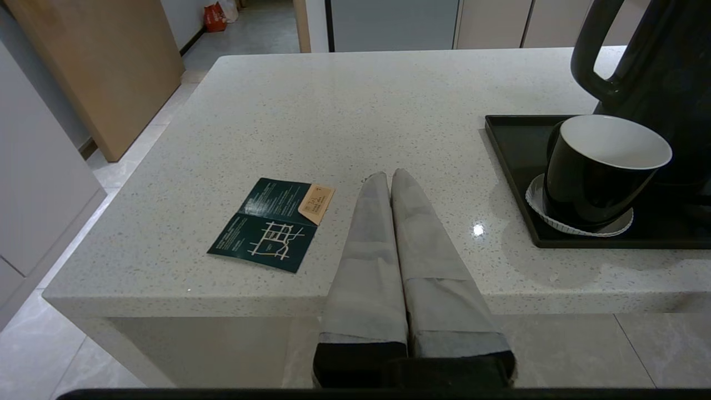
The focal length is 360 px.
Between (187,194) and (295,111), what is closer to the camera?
(187,194)

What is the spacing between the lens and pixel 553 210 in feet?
1.195

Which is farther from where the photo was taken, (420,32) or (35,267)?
(420,32)

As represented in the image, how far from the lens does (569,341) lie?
3.295ft

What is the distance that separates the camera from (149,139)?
72.09 inches

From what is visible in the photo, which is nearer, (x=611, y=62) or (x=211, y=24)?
(x=611, y=62)

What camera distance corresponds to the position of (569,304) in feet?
1.095

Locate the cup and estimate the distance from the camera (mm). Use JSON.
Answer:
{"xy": [602, 166], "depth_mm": 303}

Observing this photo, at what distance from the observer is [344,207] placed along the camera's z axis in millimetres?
411

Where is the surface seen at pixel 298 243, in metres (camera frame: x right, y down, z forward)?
(-0.057, 0.040, 0.371)

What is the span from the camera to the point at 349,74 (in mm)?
676

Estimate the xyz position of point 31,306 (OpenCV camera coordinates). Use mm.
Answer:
(-997, 318, 1111)

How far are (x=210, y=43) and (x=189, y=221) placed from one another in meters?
2.969

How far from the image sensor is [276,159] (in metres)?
0.479

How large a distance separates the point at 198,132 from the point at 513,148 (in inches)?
17.58

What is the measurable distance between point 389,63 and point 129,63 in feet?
5.456

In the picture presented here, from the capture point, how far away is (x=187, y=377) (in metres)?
0.477

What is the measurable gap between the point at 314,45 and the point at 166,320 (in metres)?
1.652
